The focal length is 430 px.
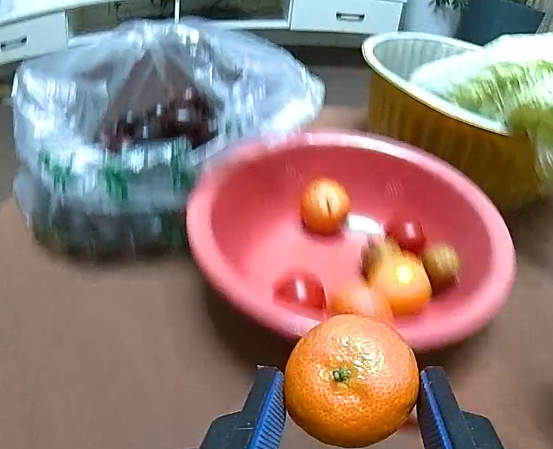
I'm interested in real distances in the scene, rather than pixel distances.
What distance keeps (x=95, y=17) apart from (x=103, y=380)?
205.5cm

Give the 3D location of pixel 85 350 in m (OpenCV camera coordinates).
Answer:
(-0.118, 0.071, 0.233)

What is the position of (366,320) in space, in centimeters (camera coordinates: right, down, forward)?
(2.5, 2.7, 11.7)

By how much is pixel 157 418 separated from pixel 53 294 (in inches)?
4.88

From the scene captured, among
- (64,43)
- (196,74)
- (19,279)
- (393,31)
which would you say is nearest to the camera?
(19,279)

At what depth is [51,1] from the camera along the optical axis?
1.617 meters

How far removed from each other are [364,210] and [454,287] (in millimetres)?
101

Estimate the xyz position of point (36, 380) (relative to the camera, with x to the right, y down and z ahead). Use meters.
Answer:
(-0.146, 0.085, 0.213)

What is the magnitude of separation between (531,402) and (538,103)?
20.3cm

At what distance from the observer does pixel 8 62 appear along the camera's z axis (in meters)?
1.552

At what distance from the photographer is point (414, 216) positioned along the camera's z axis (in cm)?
31.2

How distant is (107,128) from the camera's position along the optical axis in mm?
353

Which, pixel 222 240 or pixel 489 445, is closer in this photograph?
pixel 489 445

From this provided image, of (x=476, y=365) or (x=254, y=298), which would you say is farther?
(x=476, y=365)

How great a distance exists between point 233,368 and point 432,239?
17.0 centimetres

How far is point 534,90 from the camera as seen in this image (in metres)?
0.256

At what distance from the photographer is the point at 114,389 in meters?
0.215

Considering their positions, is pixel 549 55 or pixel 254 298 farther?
pixel 549 55

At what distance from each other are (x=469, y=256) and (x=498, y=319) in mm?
53

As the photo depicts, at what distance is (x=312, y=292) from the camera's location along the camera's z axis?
240mm

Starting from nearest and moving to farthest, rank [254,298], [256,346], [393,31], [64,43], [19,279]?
[254,298]
[256,346]
[19,279]
[64,43]
[393,31]

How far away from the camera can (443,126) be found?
0.320 meters

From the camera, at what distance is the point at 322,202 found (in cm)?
30.7
